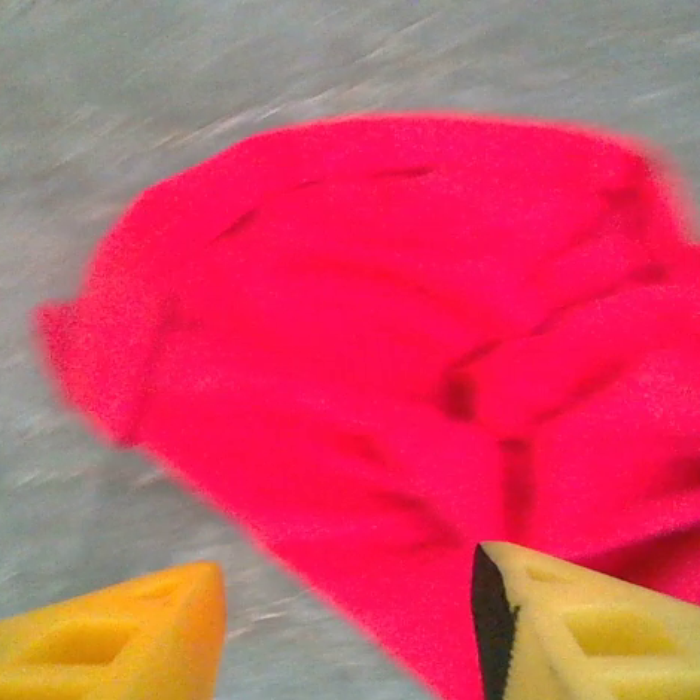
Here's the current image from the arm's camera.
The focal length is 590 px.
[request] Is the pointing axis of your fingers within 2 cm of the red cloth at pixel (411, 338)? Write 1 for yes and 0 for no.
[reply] 0
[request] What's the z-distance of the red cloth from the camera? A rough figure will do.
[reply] 24 cm
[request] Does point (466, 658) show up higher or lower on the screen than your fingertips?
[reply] lower
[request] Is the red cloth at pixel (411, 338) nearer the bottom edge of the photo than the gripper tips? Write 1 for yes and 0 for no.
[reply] 0
